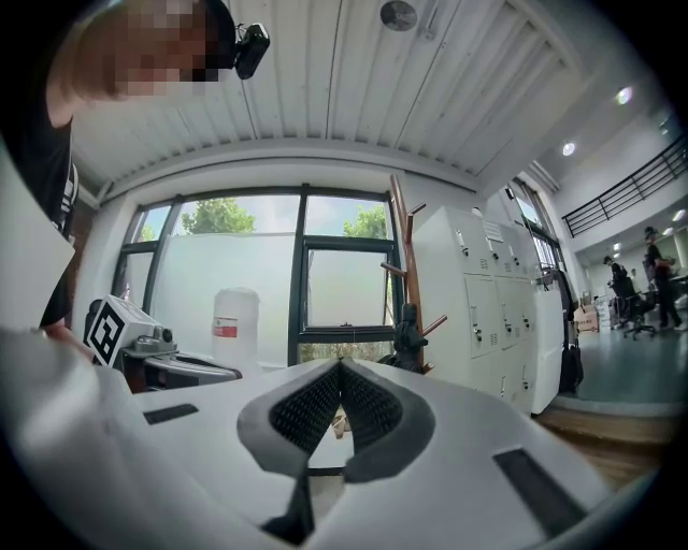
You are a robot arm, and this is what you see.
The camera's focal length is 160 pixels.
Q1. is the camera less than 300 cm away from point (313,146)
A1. Yes.

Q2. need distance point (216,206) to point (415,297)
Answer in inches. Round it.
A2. 81 in.

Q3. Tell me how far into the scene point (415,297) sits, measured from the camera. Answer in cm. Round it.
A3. 44 cm.

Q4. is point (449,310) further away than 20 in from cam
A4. Yes.

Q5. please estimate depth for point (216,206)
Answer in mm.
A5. 1436 mm.

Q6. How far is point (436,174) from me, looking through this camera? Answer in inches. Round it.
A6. 59 in.

